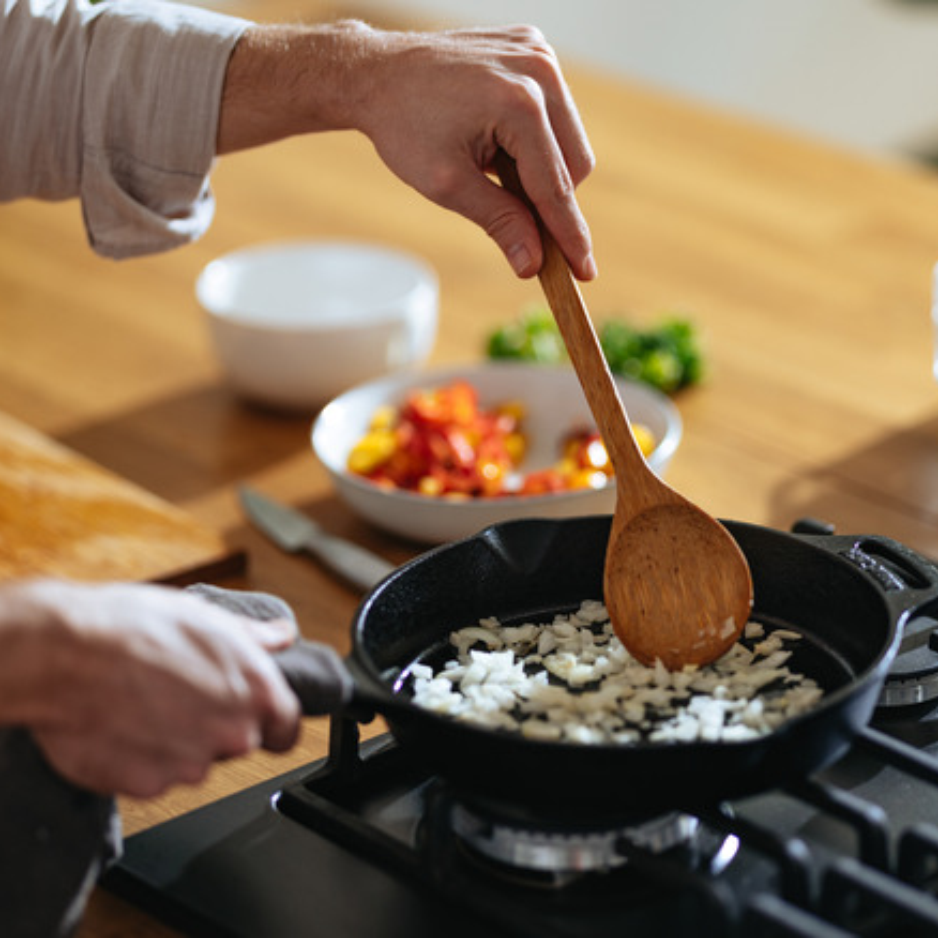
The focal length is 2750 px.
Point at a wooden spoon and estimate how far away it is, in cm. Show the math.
Location: (652, 521)
Opposite edges: (502, 153), (707, 662)
Span in pixels = sqrt((707 - 502)^2 + (662 - 153)^2) = 549 px
Physical span ≈ 24.2 cm
Depth = focal length * physical span / span in pixels = 2750 * 24.2 / 549 = 121.2 cm
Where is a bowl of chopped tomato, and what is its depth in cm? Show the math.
Location: (480, 448)
Opposite edges: (318, 457), (682, 435)
Span in pixels = sqrt((682 - 318)^2 + (457 - 435)^2) = 365 px
Physical span ≈ 19.9 cm
Depth = focal length * physical span / span in pixels = 2750 * 19.9 / 365 = 149.9 cm
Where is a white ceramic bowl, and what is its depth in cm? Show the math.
Location: (540, 431)
Opposite edges: (326, 465), (682, 422)
Span in pixels = sqrt((682 - 326)^2 + (465 - 422)^2) = 359 px
Physical span ≈ 19.8 cm
Depth = focal length * physical span / span in pixels = 2750 * 19.8 / 359 = 151.7 cm
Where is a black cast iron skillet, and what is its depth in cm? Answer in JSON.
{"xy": [570, 575], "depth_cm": 126.0}
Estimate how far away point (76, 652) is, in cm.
101.8
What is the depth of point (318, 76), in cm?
132.2
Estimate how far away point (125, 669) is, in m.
1.021
